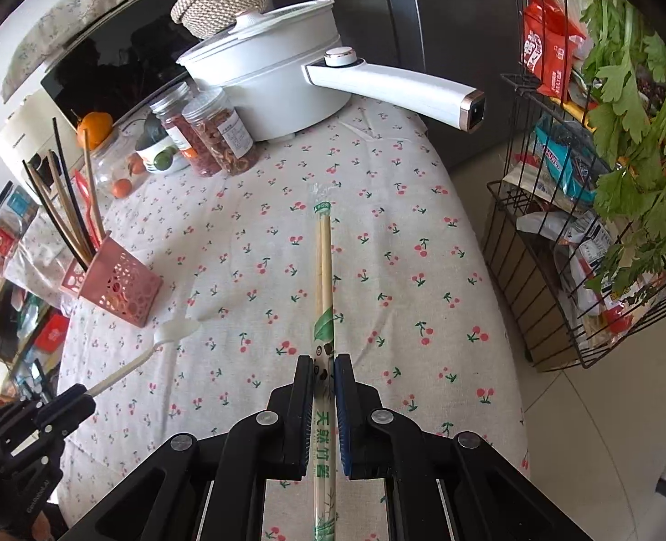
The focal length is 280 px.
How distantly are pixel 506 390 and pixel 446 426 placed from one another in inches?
2.02

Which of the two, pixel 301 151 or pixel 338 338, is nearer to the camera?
pixel 338 338

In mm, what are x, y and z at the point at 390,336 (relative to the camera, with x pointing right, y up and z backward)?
(43, -49, -202)

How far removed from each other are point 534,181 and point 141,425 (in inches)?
21.05

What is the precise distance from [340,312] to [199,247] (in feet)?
0.632

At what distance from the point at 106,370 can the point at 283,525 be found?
278mm

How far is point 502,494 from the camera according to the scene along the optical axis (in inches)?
1.76

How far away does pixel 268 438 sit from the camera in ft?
0.225

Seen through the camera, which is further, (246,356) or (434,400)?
(246,356)

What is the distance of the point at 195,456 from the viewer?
0.057 metres

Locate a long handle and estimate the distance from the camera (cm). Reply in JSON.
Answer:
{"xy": [395, 84], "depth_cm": 21.3}

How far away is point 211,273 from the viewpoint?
0.279 metres

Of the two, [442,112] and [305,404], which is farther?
[442,112]

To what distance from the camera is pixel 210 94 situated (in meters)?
0.270

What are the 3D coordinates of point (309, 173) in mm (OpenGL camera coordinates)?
(-28, 115, -320)

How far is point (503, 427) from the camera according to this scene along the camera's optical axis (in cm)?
14.4

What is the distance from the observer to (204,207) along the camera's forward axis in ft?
1.108

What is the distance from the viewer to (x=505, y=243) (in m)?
0.385
